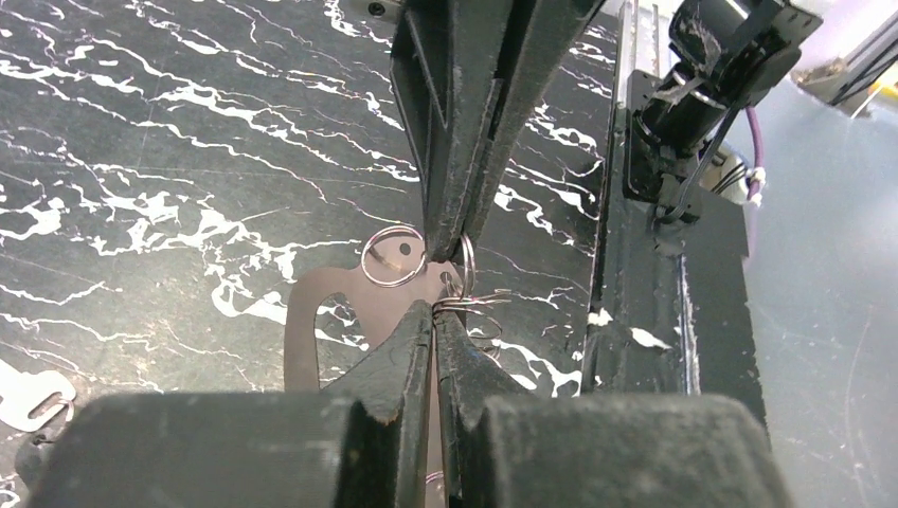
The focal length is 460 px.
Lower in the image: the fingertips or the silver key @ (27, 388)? the silver key @ (27, 388)
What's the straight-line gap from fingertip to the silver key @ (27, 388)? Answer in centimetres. 19.5 cm
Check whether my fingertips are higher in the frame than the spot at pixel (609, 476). yes
